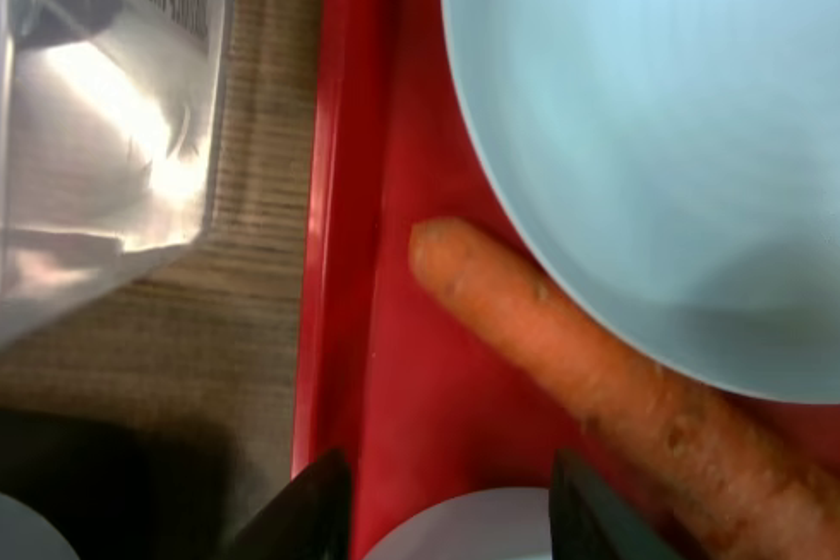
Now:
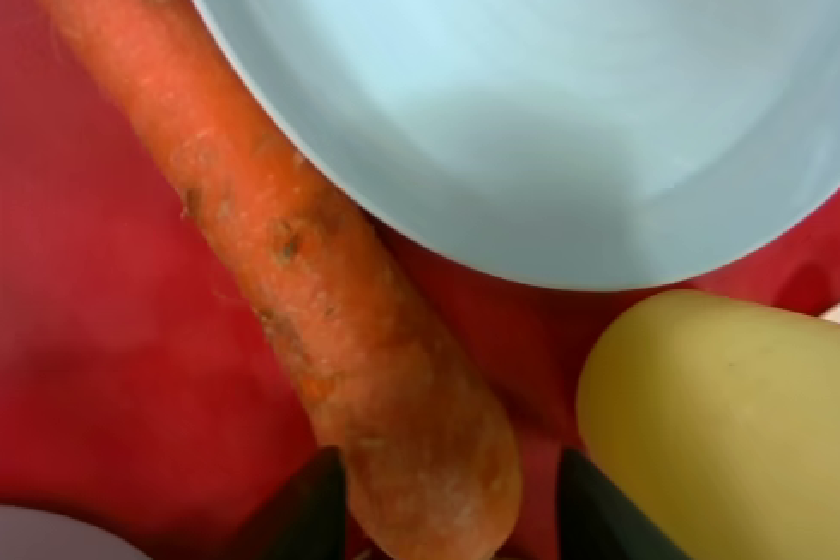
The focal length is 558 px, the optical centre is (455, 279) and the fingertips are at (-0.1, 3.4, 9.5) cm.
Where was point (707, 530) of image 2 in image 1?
out of view
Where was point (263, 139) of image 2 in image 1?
[635, 367]
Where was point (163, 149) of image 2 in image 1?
[567, 395]
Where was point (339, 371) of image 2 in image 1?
[741, 522]
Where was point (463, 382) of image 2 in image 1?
out of view
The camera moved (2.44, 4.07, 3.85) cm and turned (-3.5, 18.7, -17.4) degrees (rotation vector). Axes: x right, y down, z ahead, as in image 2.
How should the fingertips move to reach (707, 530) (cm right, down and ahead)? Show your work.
Match in image 1: out of view, so can't triangulate
Depth: about 9.6 cm
Right of the camera = (x - centre x) * depth / focal length = (707 - 455) * 9.6 / 558 = 4.3 cm
Down from the camera = (y - centre y) * depth / focal length = (530 - 279) * 9.6 / 558 = 4.3 cm
Offset = (right, down, depth) - fingertips = (4.3, 4.3, 9.6) - (-0.1, 3.4, 9.5) = (4.4, 0.9, 0.1) cm
Between the fingers? maybe
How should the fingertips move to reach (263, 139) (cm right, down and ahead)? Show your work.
Match in image 1: (635, 367)
Lens distortion: small
With the camera's turn undone = (635, 367) rotated by (3.5, -18.7, 17.4) degrees = (422, 350)
Parallax in y = 350 - 139 = 211 px
Pixels from centre = 350 - 279 = 71 px
Depth = (focal length * move down - pixels from centre * move ahead) / parallax = (558 * 4.07 - 71 * 3.85) / 211 = (2271.06 - 273.35) / 211 = 1997.71 / 211 = 9.5 cm
Right of the camera = (x - centre x) * depth / focal length = (263 - 455) * 9.5 / 558 = -3.3 cm
Down from the camera = (y - centre y) * depth / focal length = (139 - 279) * 9.5 / 558 = -2.4 cm
Offset = (right, down, depth) - fingertips = (-3.3, -2.4, 9.5) - (-0.1, 3.4, 9.5) = (-3.2, -5.8, 0.0) cm
Between the fingers? no
